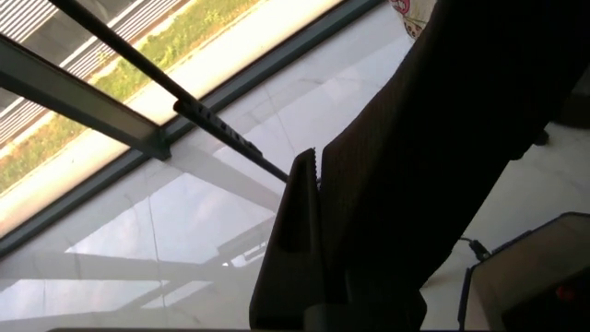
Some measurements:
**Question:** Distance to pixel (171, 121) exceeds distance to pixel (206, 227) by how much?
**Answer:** That's about 174 mm.

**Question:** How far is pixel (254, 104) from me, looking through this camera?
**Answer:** Looks like 1112 mm.

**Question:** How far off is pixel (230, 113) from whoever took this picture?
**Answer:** The depth is 1143 mm.

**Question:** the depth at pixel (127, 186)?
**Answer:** The depth is 1199 mm.

